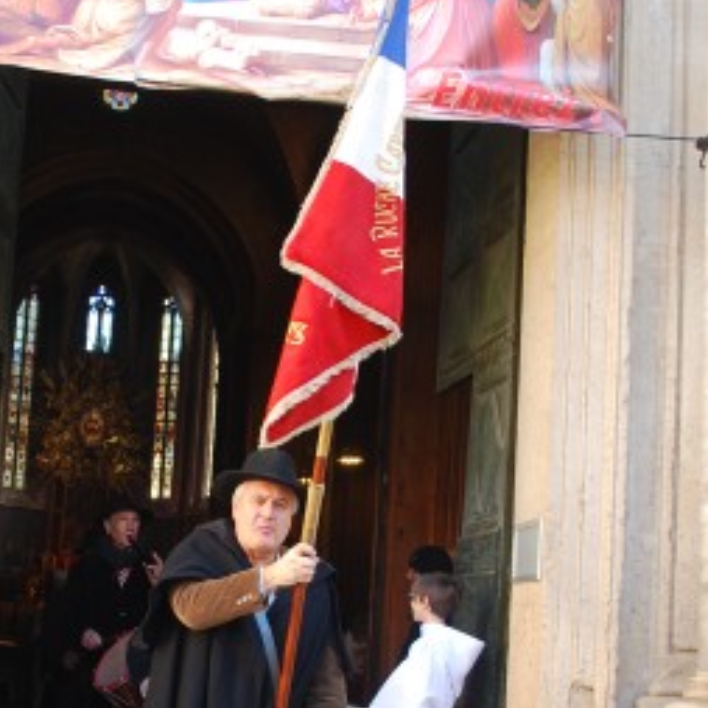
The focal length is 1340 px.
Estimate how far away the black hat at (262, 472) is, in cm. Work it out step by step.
Edge pixels: (211, 492), (299, 476)
True span: about 27.6 cm
Apparent span = sqrt((299 - 211)^2 + (492 - 476)^2) = 89 px
Depth = focal length * true span / apparent span = 1340 * 27.6 / 89 = 415.6 cm
